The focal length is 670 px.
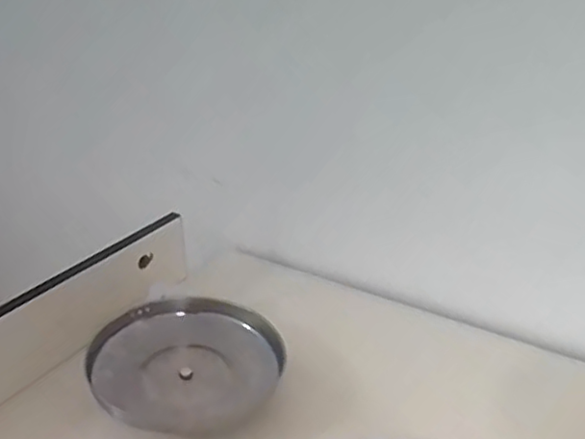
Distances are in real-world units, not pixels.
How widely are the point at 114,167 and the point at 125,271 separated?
788mm

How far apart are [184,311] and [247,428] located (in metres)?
0.171

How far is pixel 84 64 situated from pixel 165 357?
2.840ft

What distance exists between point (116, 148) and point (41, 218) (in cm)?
22.2

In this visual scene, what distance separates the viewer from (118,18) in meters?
1.351

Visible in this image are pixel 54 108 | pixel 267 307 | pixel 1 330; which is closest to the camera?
pixel 1 330

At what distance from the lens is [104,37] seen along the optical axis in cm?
133.6

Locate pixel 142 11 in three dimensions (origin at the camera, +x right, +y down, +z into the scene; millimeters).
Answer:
(-310, -431, 1379)

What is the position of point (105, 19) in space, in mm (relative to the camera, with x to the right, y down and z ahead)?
(-375, -400, 1336)

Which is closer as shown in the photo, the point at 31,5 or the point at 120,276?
the point at 120,276

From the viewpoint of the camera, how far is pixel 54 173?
1468 millimetres

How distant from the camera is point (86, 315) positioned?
28.52 inches

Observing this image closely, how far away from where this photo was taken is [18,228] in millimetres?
1422

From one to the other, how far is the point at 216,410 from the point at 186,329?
0.116m

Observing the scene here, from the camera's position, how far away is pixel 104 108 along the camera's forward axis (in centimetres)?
147.4

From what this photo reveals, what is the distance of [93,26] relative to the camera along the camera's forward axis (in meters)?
1.303

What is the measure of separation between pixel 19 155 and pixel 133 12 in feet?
1.263

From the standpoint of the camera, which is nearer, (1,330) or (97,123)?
(1,330)

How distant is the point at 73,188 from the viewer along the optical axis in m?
1.484

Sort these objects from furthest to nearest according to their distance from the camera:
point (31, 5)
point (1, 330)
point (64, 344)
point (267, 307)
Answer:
1. point (31, 5)
2. point (267, 307)
3. point (64, 344)
4. point (1, 330)

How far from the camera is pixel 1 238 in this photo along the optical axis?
141.0 centimetres

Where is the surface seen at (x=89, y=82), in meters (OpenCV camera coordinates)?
(-0.424, -0.287, 1.394)
